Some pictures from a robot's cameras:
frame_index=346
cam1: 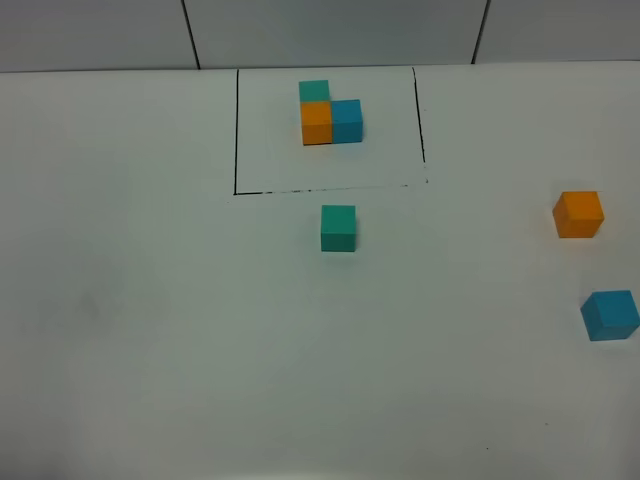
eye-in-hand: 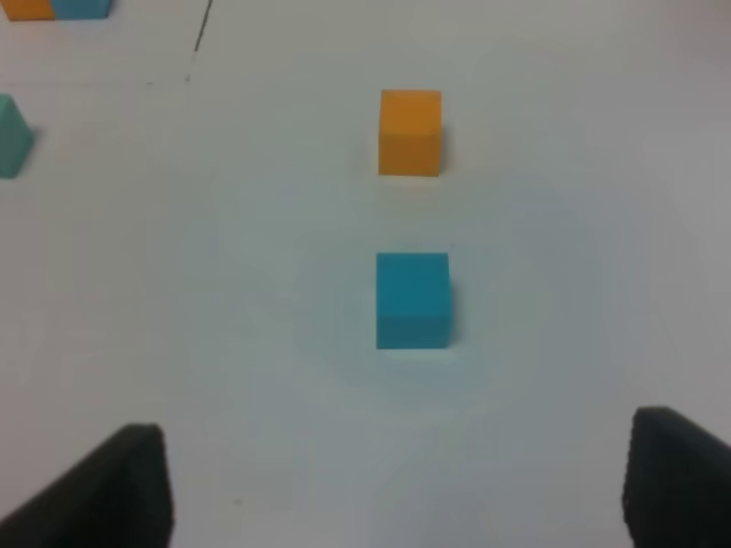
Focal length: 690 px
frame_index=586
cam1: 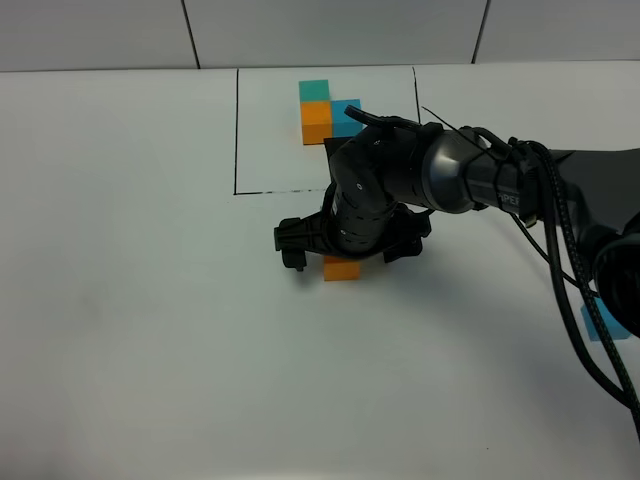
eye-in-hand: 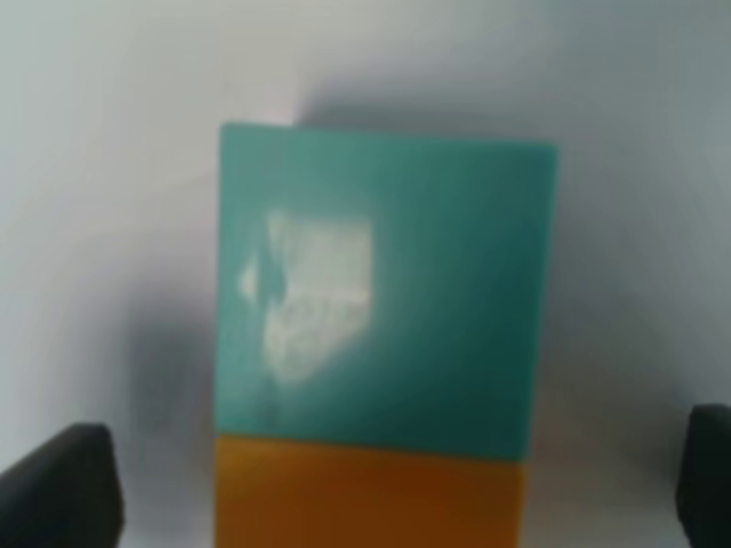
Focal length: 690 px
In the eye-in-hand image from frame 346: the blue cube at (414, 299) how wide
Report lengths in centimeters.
4cm
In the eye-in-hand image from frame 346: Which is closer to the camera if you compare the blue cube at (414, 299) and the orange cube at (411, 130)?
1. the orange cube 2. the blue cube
2
